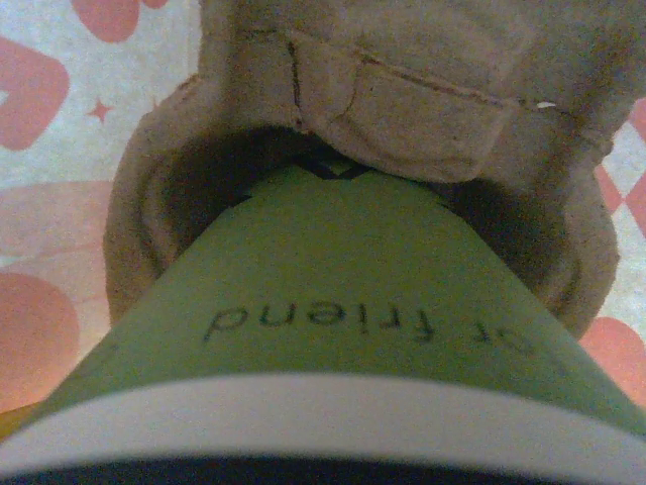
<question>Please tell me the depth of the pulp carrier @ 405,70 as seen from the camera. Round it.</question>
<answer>3 inches</answer>
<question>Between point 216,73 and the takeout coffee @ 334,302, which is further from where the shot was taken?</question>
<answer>point 216,73</answer>
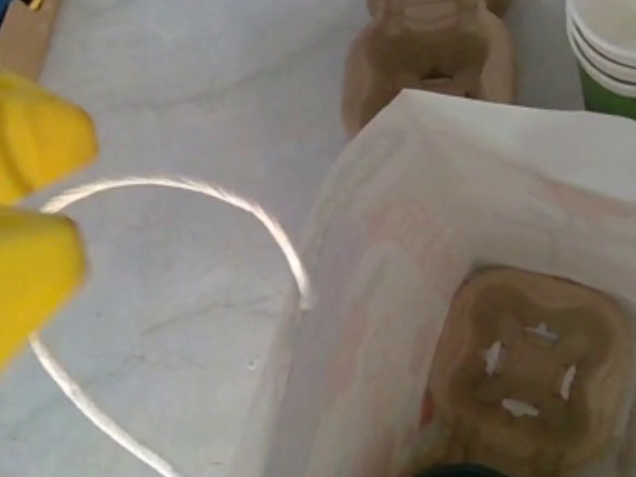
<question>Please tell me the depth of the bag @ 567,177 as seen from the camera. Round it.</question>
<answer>10 inches</answer>
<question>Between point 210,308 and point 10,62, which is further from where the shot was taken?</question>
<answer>point 10,62</answer>
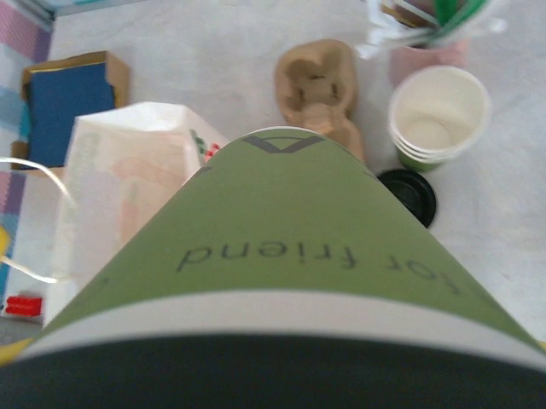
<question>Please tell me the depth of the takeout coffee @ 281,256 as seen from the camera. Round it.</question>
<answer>2 inches</answer>
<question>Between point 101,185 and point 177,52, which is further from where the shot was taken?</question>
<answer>point 177,52</answer>
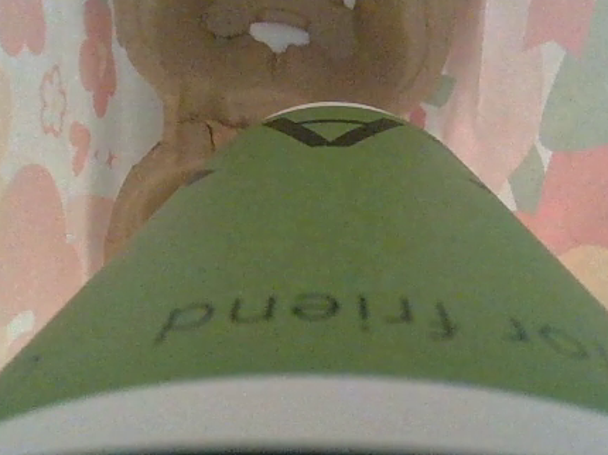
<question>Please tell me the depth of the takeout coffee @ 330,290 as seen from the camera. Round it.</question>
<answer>2 inches</answer>
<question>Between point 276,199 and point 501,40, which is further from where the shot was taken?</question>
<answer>point 501,40</answer>
